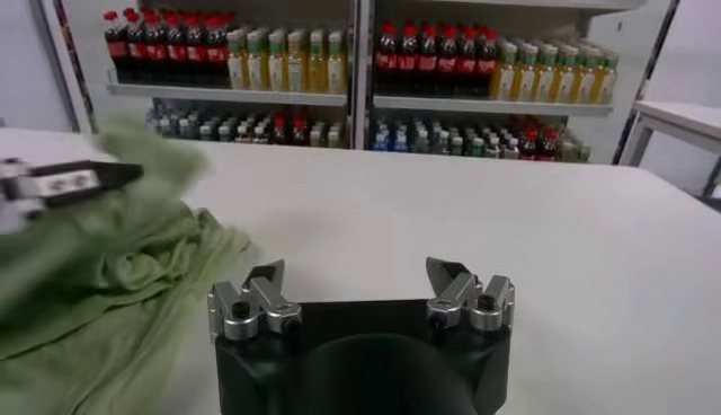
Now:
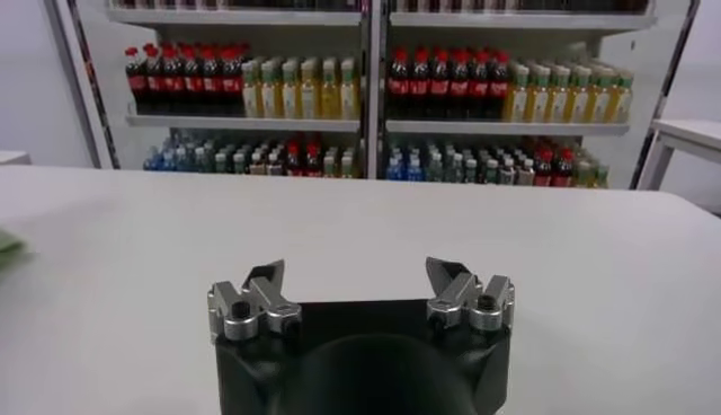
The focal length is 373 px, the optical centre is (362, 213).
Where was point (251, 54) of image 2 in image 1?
[237, 23]
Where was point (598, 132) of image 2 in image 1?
[583, 112]
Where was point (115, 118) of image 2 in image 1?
[95, 87]
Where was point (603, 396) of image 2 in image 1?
[558, 345]
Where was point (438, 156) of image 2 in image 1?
[425, 133]
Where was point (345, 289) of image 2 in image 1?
[324, 250]
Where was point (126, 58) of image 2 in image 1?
[105, 22]
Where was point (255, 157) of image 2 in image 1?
[240, 130]
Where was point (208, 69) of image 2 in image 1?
[192, 37]
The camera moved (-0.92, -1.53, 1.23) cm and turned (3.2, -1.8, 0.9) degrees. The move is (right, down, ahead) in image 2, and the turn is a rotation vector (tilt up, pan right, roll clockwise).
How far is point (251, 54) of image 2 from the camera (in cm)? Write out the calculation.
In image 1: (237, 23)
Lens distortion: small
Without the rotation = (237, 23) rotated by (-3.2, 1.8, -0.9) degrees = (250, 52)
Parallax in y = 52 − 54 = -2 px, too small to triangulate
Depth ≈ 158.9 cm
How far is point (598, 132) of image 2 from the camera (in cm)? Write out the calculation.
In image 1: (583, 112)
Lens distortion: small
Without the rotation = (583, 112) rotated by (-3.2, 1.8, -0.9) degrees = (594, 129)
Parallax in x = 594 − 598 = -4 px, too small to triangulate
Depth ≈ 136.3 cm
